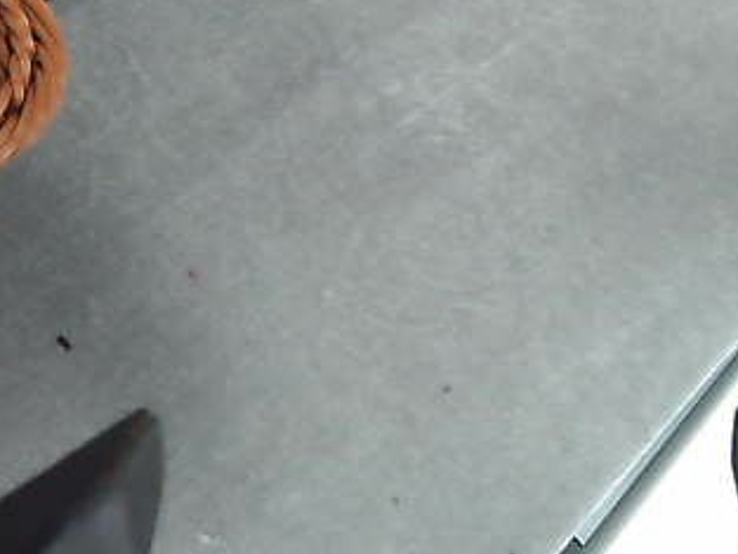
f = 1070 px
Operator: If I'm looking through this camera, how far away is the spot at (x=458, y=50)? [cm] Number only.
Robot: 40.7
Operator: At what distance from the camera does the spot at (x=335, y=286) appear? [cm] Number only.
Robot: 36.3
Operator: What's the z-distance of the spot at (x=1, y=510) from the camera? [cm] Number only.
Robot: 10.2
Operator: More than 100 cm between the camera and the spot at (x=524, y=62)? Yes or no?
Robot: no
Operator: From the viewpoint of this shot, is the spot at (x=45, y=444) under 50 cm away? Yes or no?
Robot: yes
